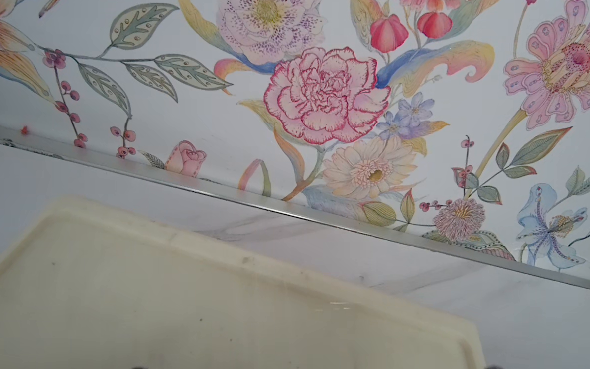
Measured from the camera, the farther of point [11, 1] and point [79, 157] is point [79, 157].
Point [557, 186] appears at a camera distance of 506 millimeters.
The Euclidean distance from point [176, 169] to point [11, 1] measures 241 millimeters.
Out of point [176, 169] and point [292, 100], the one further from the camera is point [176, 169].
